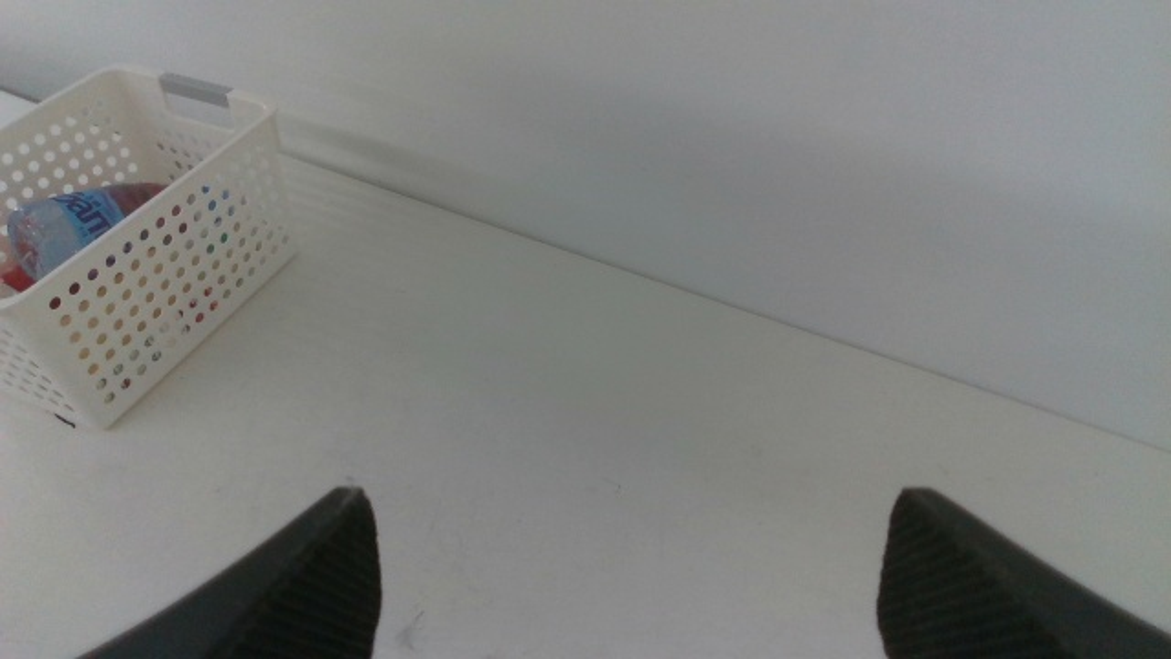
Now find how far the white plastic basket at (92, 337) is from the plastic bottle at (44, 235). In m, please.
0.121 meters
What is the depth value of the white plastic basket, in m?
0.563 meters
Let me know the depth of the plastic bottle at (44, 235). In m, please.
0.623 meters
